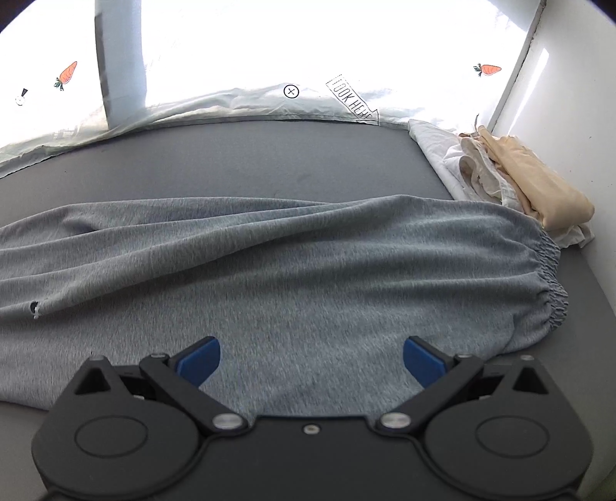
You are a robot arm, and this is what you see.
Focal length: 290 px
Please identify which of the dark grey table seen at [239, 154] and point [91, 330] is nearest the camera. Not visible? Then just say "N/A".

Point [91, 330]

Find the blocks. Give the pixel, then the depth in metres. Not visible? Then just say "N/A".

N/A

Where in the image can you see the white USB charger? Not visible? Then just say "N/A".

N/A

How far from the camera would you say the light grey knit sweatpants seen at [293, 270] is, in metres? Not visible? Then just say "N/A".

0.256 metres

